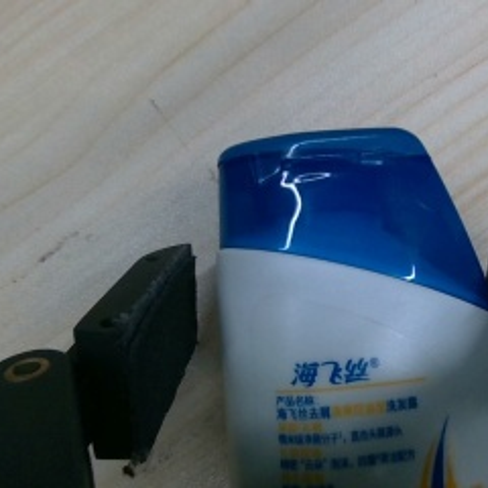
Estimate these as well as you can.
From the blue cap seen at (348, 208), is the white shampoo bottle seen at (358, 356) down or up in the frame?
Answer:
down
In the robot's view, is the blue cap seen at (348, 208) wider than 4 centimeters? True or false?
Answer:
False
